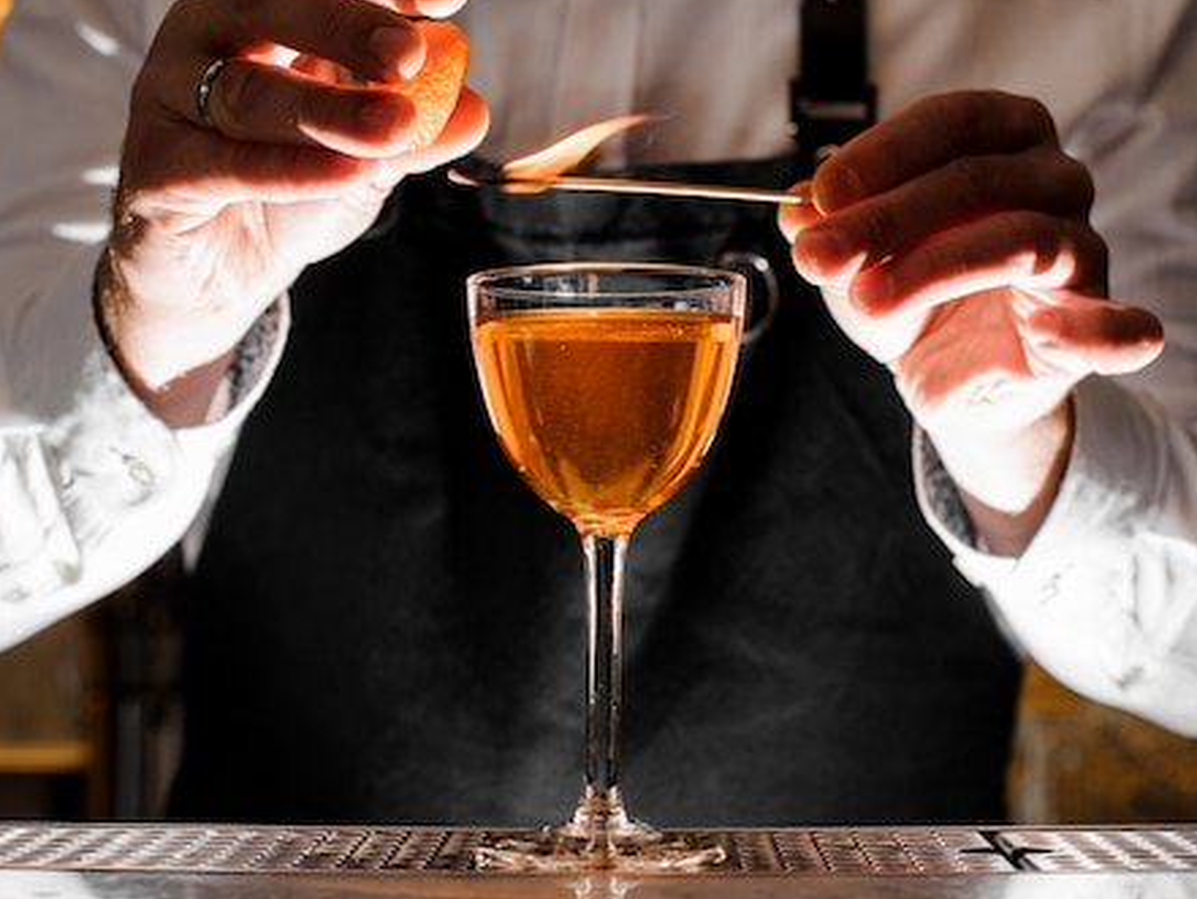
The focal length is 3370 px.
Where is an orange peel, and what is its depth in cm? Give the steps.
Position in the image: (435, 80)
Opposite edges: (422, 148), (446, 20)
Span in the image = √((446 - 422)² + (148 - 20)²) = 130 px
Physical span ≈ 4.1 cm
Depth = focal length × physical span / span in the image = 3370 × 4.1 / 130 = 106.3 cm
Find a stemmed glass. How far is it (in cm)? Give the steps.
Position in the image: (603, 471)
Opposite edges: (598, 867), (609, 264)
Span in the image = √((609 - 598)² + (867 - 264)²) = 603 px
Physical span ≈ 18.5 cm
Depth = focal length × physical span / span in the image = 3370 × 18.5 / 603 = 103.4 cm
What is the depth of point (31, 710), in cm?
233.3
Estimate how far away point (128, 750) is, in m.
2.183
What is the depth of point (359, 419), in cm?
143.6
